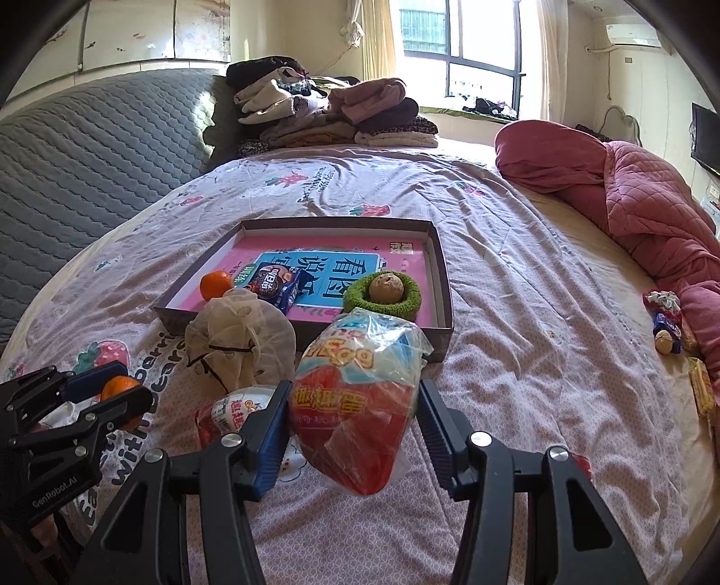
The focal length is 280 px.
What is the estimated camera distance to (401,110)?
3.198 ft

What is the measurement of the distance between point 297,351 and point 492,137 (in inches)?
119.57

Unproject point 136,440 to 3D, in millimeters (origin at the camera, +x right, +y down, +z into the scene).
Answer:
(-189, 107, 161)

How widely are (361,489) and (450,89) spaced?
3.689 meters

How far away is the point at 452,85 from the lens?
2.283 m

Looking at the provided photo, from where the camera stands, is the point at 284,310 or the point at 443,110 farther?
the point at 443,110

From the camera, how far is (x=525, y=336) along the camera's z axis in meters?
0.234

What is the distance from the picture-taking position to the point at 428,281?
0.996 feet

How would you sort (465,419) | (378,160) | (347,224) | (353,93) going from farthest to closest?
(353,93) > (378,160) > (347,224) > (465,419)

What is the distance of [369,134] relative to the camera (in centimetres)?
106.0

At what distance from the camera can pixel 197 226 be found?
0.469 metres

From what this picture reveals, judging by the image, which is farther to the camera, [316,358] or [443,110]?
[443,110]

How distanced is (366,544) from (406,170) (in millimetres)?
750

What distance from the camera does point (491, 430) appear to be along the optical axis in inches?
6.65

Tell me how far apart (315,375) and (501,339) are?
20.2 cm

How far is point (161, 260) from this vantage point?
35.7 cm

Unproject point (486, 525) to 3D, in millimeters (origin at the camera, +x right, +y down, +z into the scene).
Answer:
(29, 47, 43)

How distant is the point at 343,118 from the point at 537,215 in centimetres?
106.0

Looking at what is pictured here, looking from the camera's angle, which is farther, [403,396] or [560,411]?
[560,411]

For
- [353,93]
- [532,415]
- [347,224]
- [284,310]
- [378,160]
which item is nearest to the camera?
[532,415]

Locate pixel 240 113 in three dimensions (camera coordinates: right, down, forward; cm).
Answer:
(-62.2, -106.7, 107.9)

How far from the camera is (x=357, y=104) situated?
3.236ft

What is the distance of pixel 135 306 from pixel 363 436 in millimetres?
382
